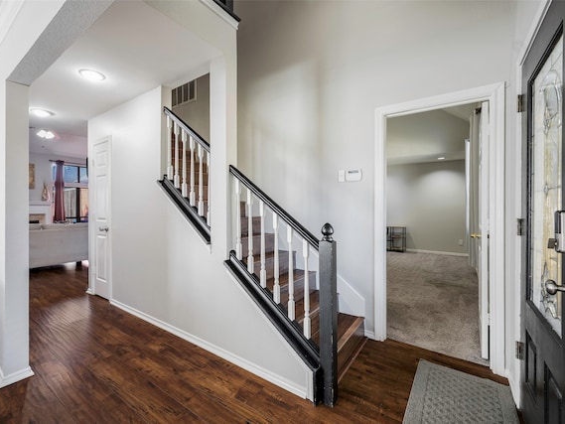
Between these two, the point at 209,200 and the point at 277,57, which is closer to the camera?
the point at 209,200

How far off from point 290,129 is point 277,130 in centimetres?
18

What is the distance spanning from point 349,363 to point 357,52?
2690 millimetres

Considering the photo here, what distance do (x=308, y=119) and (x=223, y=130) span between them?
1.10 m

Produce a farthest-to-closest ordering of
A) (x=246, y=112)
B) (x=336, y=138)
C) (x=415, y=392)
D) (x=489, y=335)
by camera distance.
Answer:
(x=246, y=112) > (x=336, y=138) > (x=489, y=335) > (x=415, y=392)

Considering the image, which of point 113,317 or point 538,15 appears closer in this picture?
point 538,15

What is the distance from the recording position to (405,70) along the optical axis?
2.41 meters

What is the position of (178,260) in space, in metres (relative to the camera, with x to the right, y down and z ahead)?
(-0.97, 0.45, 2.56)

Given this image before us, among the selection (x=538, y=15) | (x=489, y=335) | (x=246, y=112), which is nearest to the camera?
(x=538, y=15)

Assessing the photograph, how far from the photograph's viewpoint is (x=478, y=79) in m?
2.11

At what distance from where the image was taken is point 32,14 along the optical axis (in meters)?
1.42

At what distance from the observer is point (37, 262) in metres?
4.86

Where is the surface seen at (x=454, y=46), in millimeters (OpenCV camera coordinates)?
(1307, -1267, 2202)

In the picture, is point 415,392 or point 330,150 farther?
point 330,150

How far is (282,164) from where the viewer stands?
3.11 metres

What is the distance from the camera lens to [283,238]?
3.23 m

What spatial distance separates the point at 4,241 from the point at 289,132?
99.6 inches

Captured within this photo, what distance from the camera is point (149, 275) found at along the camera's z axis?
2867 millimetres

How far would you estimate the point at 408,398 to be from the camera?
1.78 metres

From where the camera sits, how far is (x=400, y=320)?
2.96 m

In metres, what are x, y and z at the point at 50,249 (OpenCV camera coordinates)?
(-4.32, 0.70, 5.04)

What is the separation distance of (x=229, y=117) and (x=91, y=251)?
3.00m

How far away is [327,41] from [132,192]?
8.57 feet
